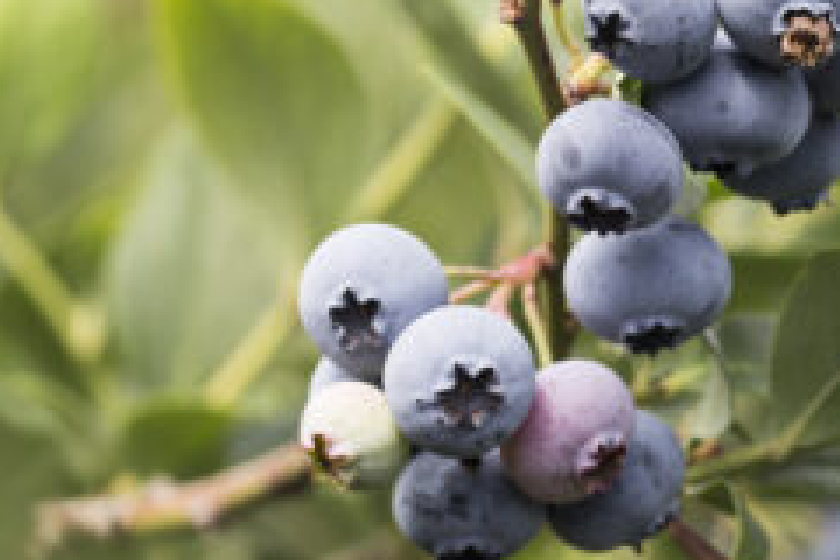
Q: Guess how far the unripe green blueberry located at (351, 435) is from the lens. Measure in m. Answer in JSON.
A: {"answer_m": 0.259}
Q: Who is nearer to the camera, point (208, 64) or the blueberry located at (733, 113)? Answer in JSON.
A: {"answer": "blueberry located at (733, 113)"}
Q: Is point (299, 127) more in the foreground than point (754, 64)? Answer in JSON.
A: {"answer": false}
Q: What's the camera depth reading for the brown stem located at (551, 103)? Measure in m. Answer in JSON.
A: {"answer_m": 0.260}
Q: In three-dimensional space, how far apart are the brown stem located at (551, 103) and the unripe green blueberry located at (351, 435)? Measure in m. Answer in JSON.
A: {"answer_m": 0.037}
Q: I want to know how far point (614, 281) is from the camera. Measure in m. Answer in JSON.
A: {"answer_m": 0.259}
